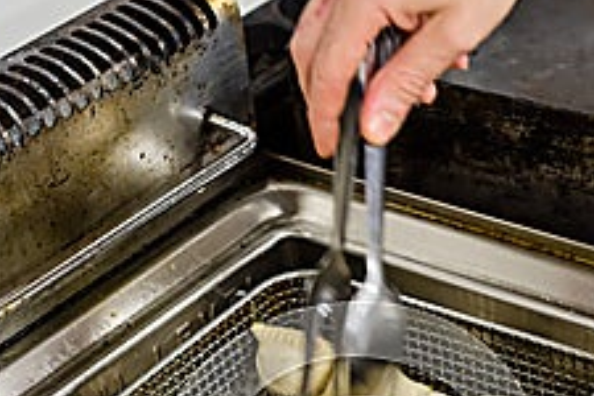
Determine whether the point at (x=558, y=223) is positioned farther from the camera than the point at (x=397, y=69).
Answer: Yes.
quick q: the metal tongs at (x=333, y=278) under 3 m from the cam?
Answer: Yes.
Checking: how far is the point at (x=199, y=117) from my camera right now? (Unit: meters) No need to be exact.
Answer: The camera is 1.4 m from the point at (x=199, y=117).
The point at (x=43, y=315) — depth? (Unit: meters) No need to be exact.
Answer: 1.3 m or so.
